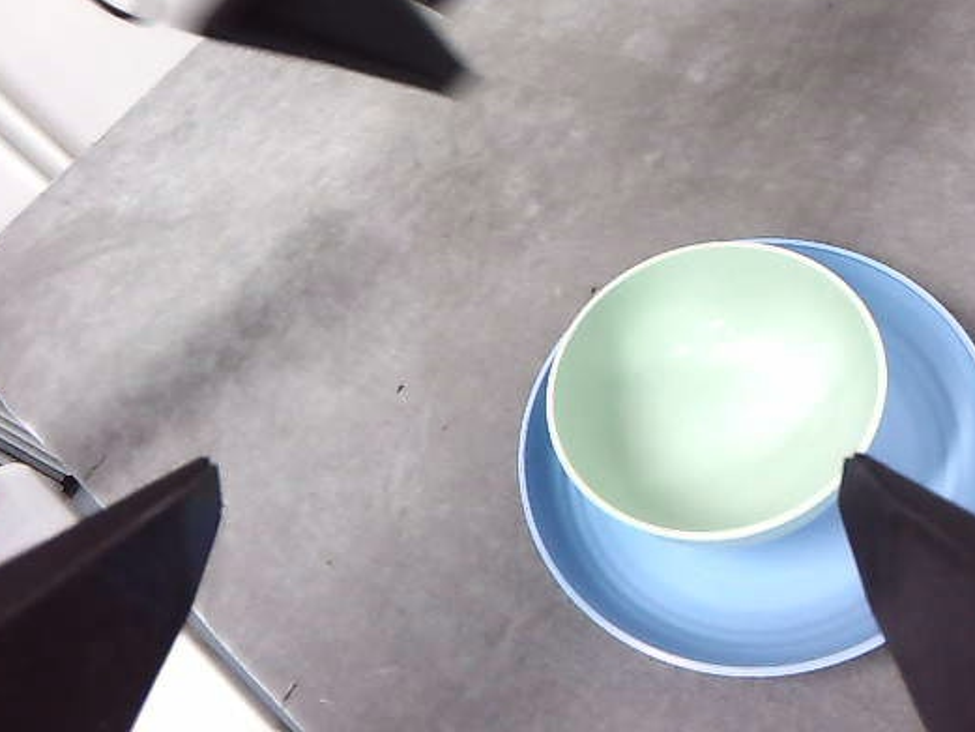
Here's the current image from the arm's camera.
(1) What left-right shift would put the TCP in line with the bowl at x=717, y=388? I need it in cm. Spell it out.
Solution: Right nine centimetres
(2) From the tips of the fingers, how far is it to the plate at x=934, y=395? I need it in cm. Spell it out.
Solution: Twenty-eight centimetres
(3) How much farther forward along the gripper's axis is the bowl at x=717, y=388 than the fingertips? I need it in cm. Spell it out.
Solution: Twenty-four centimetres
